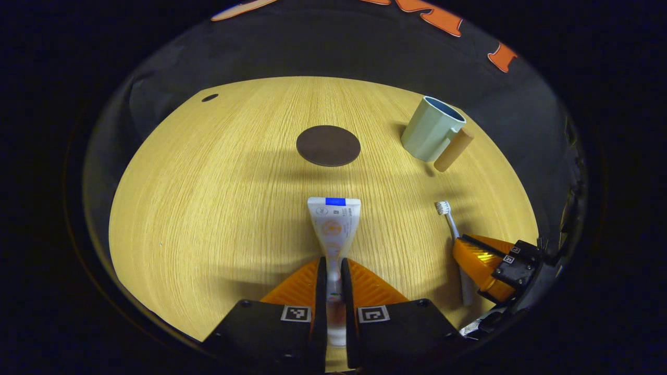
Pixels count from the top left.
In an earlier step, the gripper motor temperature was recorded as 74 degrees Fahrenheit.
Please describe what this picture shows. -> A gripper holds a white tube above a light wooden table on which a mug and a dark round disc rest, while a second gripper at the right is at a toothbrush.
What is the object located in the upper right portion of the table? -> It is a mug with a handle.
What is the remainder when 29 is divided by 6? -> The remainder is 5.
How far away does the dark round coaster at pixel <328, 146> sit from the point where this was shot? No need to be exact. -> 238 mm
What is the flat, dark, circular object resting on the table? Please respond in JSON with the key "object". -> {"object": "coaster"}
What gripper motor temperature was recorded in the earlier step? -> The recorded gripper motor temperature was 74 degrees Fahrenheit.
